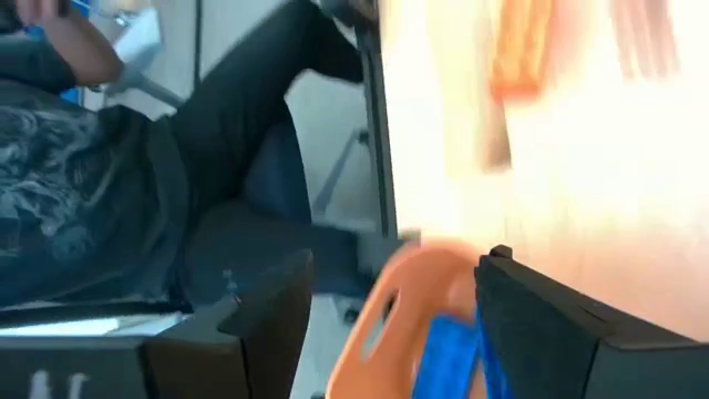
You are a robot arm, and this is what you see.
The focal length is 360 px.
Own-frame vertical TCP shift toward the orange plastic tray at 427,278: down
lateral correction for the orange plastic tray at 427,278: right
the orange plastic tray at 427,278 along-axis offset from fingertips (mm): 109
